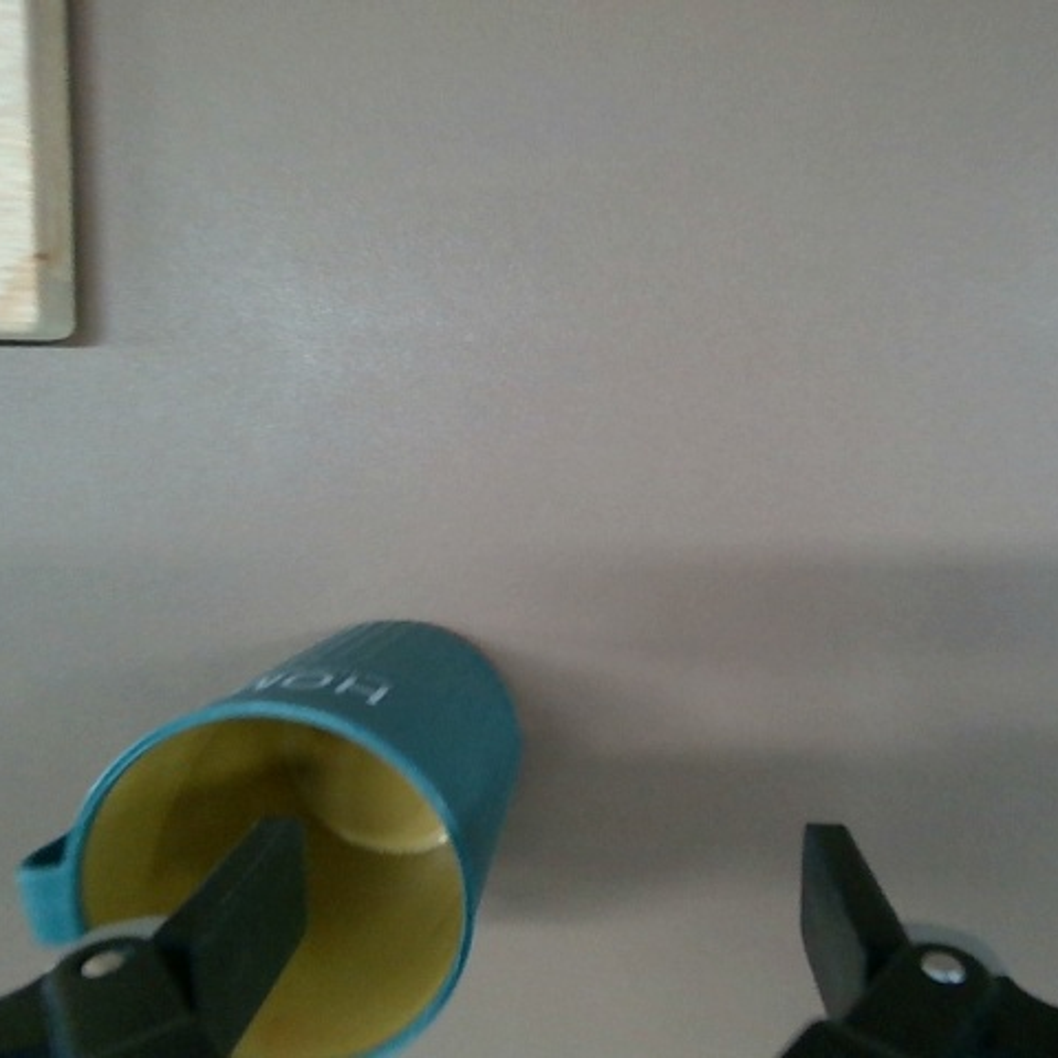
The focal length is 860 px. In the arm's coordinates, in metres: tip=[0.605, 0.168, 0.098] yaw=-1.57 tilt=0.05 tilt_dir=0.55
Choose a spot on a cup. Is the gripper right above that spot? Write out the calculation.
Cup: pixel (402, 717)
Where the gripper would land: (589, 702)
Error right in the picture ≈ -0.037 m
Error up in the picture ≈ 0.018 m
Picture right, in the arm's axes = (cos(yaw), sin(yaw)) = (cos(-1.57), sin(-1.57)) = (0.001, -1.000)
Picture up, in the arm's axes = (-sin(yaw), cos(yaw)) = (1.000, 0.001)
Move = error right × picture right + error up × picture up = -0.037 × (0.001, -1.000) + 0.018 × (1.000, 0.001) = (0.018, 0.037) m
Goal = tip + move = (0.605, 0.168) + (0.018, 0.037) = (0.623, 0.205) m
Length of the move = √(0.018² + 0.037²) = 0.041 m
Lined up (within 0.02 m)? 0.041 ≥ 0.02, so no
